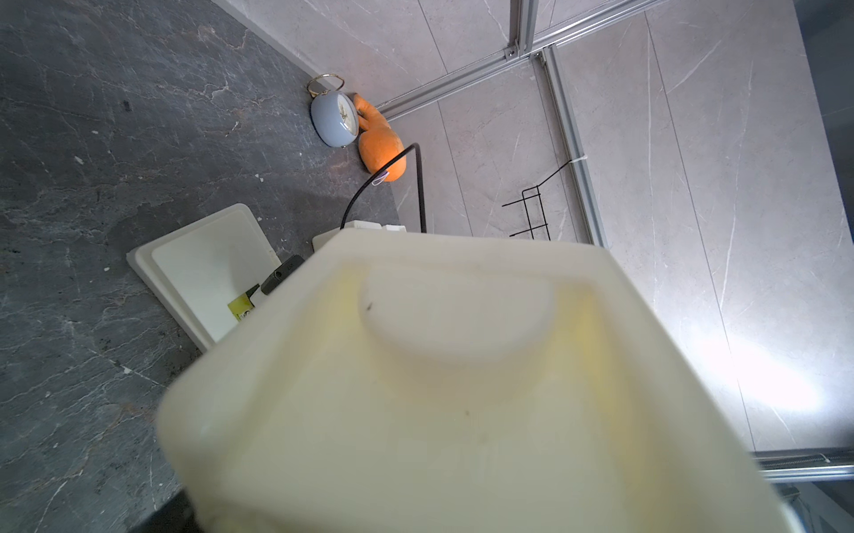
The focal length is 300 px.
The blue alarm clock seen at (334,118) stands 5.0cm high.
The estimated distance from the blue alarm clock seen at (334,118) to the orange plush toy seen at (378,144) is 14.7cm.
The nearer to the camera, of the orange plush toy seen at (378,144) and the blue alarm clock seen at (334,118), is the blue alarm clock.
